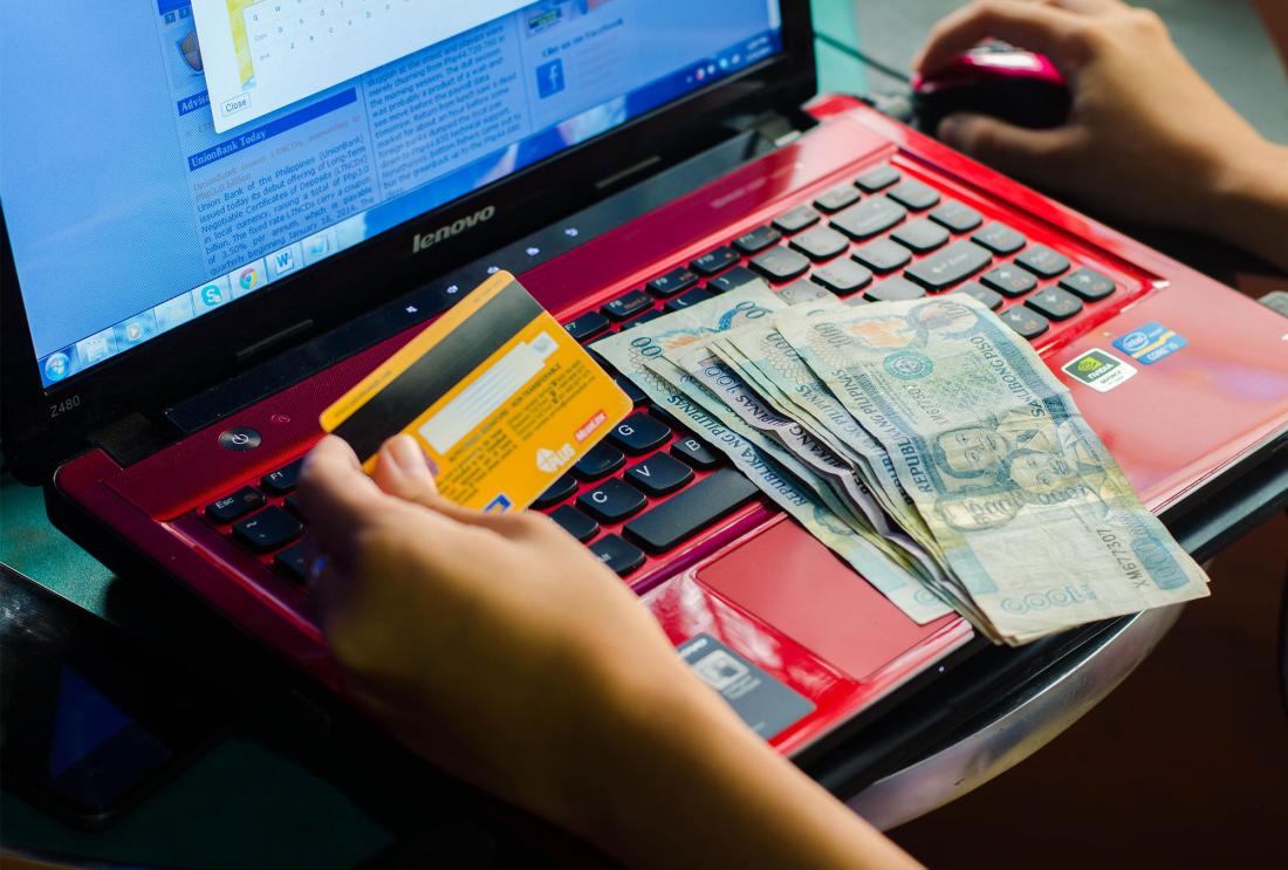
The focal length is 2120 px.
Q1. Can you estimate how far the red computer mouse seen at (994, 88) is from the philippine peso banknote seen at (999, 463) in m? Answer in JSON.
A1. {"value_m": 0.270}

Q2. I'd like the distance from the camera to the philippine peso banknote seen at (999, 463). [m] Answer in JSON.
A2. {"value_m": 0.666}

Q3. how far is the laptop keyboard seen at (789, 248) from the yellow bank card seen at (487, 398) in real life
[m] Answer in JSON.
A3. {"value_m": 0.177}

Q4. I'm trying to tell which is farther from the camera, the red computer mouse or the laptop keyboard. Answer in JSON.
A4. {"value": "red computer mouse"}

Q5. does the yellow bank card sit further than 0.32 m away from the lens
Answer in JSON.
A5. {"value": true}

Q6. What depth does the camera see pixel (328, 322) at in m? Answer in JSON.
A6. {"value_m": 0.725}

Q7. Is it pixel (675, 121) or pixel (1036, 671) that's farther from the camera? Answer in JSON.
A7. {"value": "pixel (675, 121)"}

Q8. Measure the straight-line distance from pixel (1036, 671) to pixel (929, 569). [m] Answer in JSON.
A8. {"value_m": 0.046}

